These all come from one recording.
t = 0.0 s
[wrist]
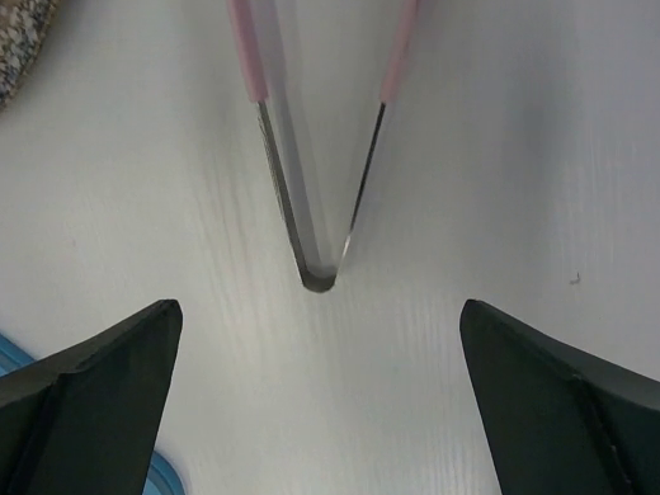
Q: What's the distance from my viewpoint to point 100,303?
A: 25.1 cm
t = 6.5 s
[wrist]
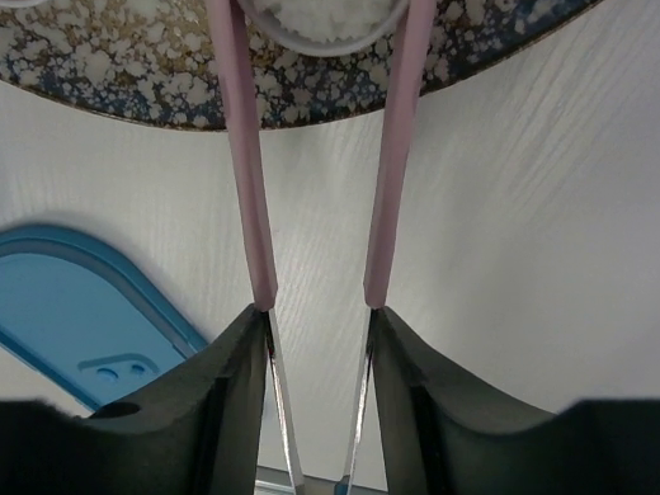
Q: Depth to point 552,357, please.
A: 23.9 cm
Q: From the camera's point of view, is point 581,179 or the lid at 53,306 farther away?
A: The lid at 53,306
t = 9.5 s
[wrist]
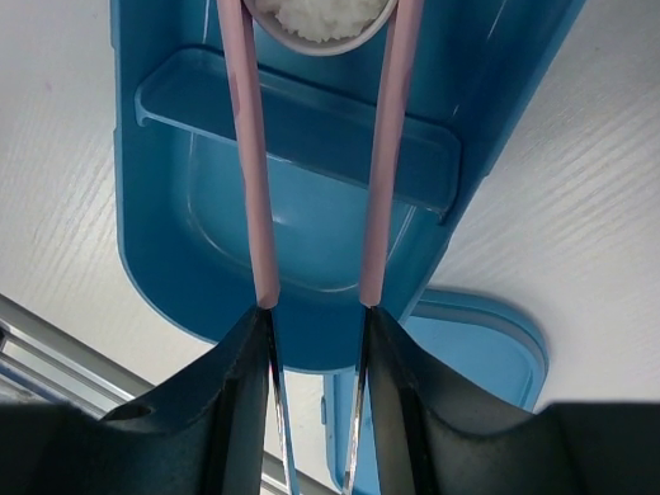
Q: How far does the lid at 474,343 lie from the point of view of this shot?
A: 21.2 cm
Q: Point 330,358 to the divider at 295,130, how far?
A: 8.9 cm
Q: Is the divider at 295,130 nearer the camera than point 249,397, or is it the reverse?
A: Point 249,397
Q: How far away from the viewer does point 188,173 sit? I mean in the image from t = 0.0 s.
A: 22.3 cm
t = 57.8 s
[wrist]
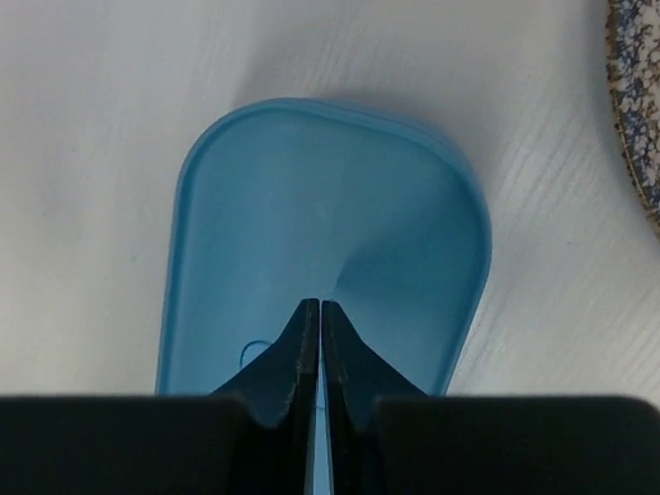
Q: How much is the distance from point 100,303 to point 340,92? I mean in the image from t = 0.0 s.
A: 16.0 cm
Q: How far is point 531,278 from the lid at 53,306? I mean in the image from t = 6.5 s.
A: 21.6 cm
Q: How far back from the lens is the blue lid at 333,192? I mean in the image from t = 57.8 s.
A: 14.9 cm
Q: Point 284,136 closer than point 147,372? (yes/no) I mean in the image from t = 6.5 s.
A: Yes
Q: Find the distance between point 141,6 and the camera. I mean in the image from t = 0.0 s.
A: 20.4 cm
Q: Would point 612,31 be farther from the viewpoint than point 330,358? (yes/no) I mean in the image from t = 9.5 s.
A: No
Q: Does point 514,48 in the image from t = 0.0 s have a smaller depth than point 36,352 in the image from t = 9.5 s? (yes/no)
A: Yes
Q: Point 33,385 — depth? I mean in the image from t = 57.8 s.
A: 28.3 cm
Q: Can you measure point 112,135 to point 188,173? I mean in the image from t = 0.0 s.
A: 3.9 cm
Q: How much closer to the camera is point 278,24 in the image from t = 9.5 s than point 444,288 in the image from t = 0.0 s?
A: 10.6 cm
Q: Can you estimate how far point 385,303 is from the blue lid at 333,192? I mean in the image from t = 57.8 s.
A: 3.9 cm
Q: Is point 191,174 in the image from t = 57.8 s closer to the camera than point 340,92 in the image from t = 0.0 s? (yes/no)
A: Yes
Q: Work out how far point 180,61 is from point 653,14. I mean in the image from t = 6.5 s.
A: 12.8 cm
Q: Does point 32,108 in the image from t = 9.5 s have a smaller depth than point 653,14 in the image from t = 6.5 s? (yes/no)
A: No
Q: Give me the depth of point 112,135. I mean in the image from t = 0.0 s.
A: 22.3 cm
